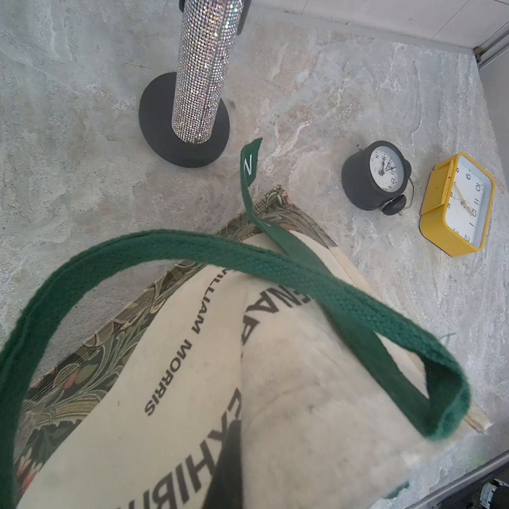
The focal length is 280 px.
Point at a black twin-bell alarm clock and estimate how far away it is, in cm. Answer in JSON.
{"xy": [375, 175], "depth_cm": 41.2}
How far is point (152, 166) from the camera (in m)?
0.342
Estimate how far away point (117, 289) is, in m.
0.311
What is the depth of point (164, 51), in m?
0.366
